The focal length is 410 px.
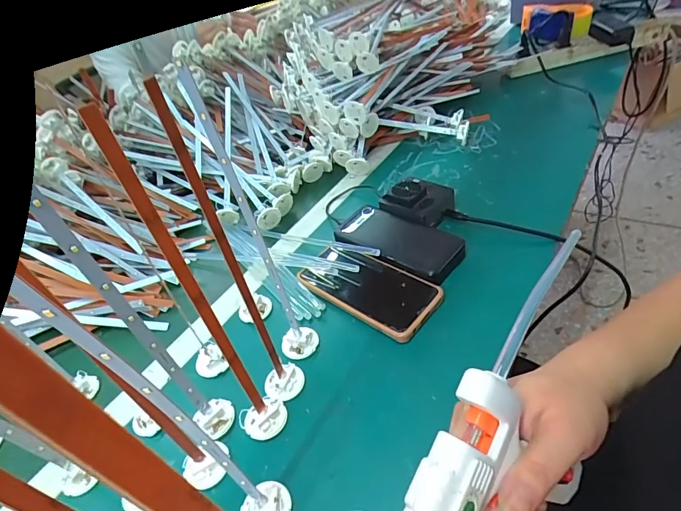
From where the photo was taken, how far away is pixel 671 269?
1.266m

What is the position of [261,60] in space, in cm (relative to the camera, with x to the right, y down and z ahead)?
(-15.6, -38.5, 81.4)

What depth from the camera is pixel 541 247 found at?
0.481m

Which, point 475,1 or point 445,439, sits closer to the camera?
point 445,439

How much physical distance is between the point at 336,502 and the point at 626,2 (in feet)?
4.012

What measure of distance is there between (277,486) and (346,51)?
601mm

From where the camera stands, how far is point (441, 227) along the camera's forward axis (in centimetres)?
53.3

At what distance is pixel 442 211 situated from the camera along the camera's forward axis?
536 mm

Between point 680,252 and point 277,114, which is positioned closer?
point 277,114

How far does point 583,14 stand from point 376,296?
0.834m

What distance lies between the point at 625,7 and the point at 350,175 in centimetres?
84.6

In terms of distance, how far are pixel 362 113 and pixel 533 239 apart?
303 mm

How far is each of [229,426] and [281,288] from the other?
0.546 feet

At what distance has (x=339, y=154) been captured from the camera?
0.652 metres

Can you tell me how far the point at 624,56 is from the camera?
0.774 metres

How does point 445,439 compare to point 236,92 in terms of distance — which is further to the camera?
point 236,92

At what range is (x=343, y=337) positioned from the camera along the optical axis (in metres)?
0.440

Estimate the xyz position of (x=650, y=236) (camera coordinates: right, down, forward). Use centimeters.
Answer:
(100.7, -6.1, 133.4)

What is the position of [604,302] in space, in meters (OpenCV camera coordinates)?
(0.763, 0.135, 1.189)

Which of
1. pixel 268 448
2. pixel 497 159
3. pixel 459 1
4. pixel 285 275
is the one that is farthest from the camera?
pixel 459 1

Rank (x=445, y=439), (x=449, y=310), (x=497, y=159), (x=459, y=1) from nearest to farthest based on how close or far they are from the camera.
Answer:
1. (x=445, y=439)
2. (x=449, y=310)
3. (x=497, y=159)
4. (x=459, y=1)

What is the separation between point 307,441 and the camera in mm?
361

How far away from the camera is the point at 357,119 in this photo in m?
0.624
